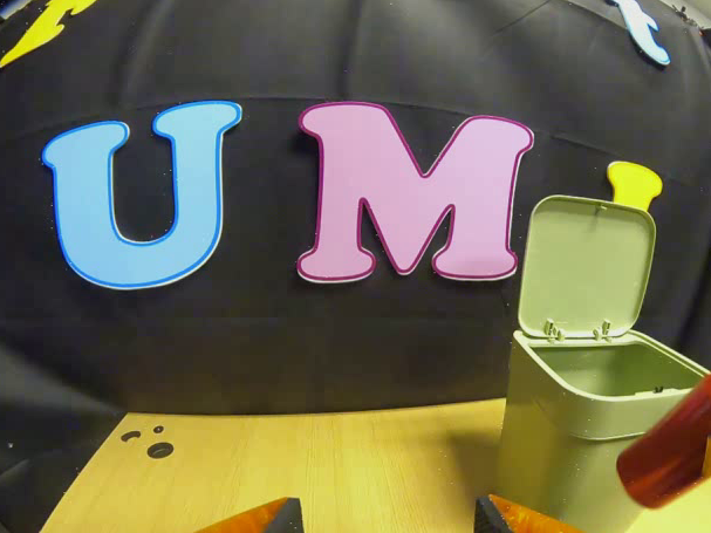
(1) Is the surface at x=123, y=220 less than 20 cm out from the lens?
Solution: No.
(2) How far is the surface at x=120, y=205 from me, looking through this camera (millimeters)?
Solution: About 477 mm.
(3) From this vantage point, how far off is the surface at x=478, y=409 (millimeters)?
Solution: About 676 mm.
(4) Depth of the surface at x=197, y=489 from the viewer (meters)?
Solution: About 0.443 m.
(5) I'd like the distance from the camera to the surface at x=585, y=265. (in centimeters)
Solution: About 42.0 cm.
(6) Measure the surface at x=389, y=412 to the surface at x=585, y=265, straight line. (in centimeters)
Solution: About 48.1 cm.
